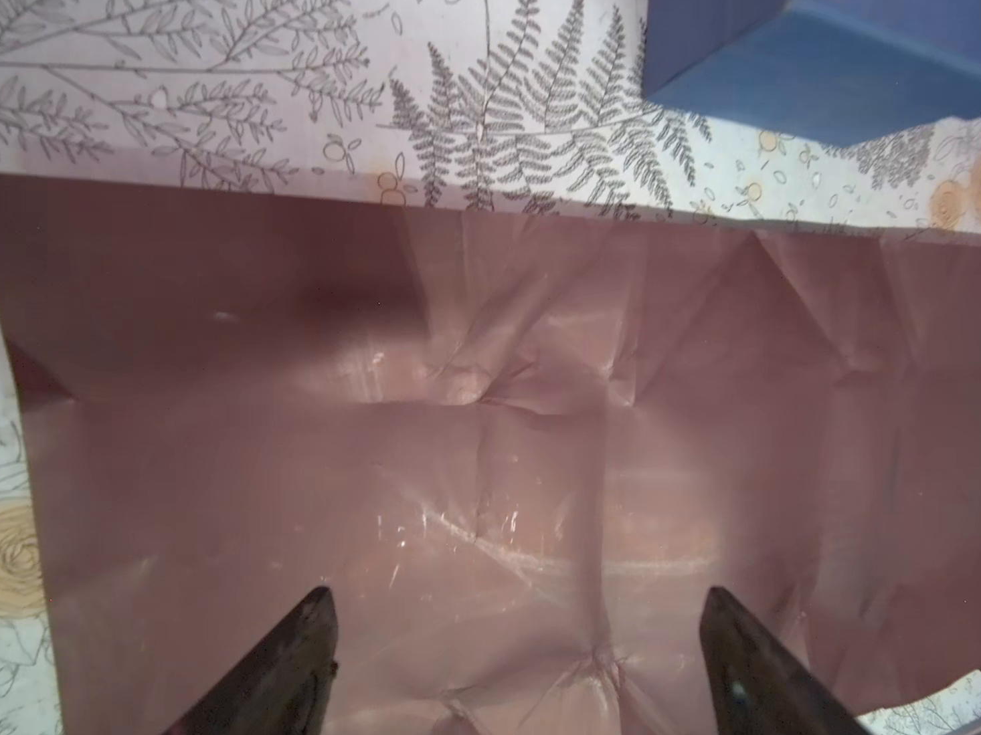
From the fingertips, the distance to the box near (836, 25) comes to 175 millimetres.
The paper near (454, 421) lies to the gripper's left.
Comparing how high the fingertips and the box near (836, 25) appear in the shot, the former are lower.
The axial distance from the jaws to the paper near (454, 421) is 93 millimetres.
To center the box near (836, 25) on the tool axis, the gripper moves 96 millimetres to the right and 110 millimetres up.
